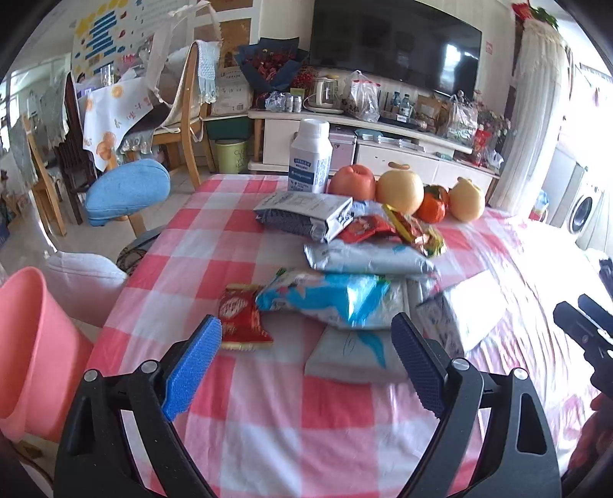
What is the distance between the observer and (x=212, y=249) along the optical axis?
27.4 cm

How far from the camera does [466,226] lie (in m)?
0.376

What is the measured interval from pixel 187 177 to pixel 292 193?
1.472m

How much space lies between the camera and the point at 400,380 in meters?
0.155

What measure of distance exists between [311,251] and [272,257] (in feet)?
0.192

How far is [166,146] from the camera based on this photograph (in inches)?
57.30

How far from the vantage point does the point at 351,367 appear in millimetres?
166

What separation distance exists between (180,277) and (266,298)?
118 mm

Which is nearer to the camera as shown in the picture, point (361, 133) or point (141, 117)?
point (141, 117)

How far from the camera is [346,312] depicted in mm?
166

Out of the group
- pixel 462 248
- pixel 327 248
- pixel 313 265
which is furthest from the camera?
pixel 462 248

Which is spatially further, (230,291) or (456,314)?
(230,291)

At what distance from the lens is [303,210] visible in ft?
0.864

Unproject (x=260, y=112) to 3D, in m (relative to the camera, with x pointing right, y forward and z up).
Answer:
(-0.269, 1.140, 0.797)

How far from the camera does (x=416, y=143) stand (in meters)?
1.284

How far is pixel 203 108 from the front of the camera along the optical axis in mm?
1188

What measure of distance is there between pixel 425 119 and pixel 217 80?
138.6cm

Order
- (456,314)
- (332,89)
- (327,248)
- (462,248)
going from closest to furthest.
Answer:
(456,314), (327,248), (462,248), (332,89)

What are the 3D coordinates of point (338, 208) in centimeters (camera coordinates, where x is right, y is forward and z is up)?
(3.4, 25.6, 4.9)

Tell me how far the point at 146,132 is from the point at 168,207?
0.468m

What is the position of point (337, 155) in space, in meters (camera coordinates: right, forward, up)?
(0.168, 1.275, 0.564)

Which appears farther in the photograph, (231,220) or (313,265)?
(231,220)

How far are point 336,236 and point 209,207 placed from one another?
213 mm
